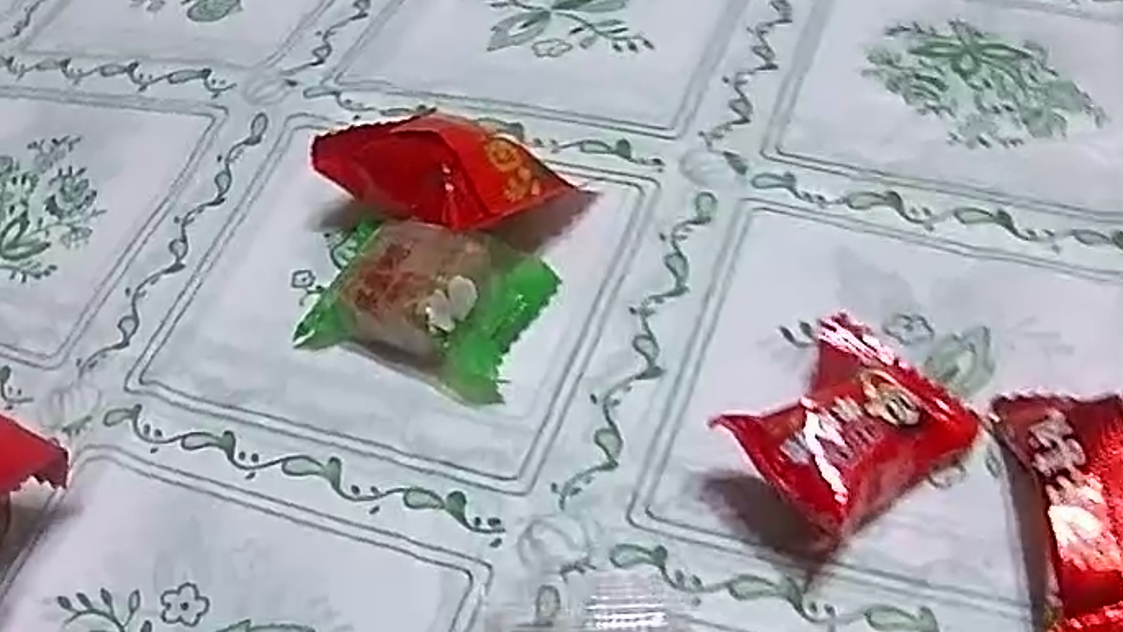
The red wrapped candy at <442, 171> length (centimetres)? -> I'd say 5.0 cm.
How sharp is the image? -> Somewhat blurry and soft
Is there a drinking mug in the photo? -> No, there is no mug in view.
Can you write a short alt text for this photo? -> Small wrapped sweets in shiny packaging lie scattered on a white tablecloth with a leafy pattern.
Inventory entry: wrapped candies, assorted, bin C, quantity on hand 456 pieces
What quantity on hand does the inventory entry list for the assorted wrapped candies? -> The entry lists 456 pieces on hand.
